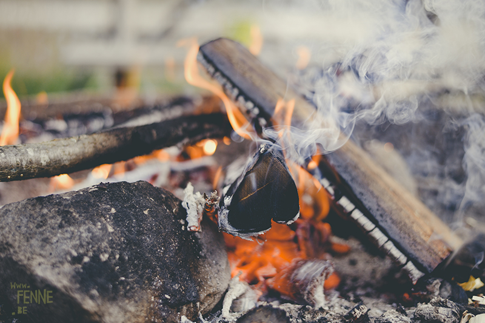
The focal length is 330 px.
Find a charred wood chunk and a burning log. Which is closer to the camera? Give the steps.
Charred wood chunk: pixel (260, 196), depth ≈ 27.7 cm
Burning log: pixel (339, 166), depth ≈ 33.2 cm
Depths: 27.7 < 33.2
Closer to the camera: charred wood chunk
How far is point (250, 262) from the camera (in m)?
0.346
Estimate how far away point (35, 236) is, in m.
0.245
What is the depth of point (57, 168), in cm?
29.4
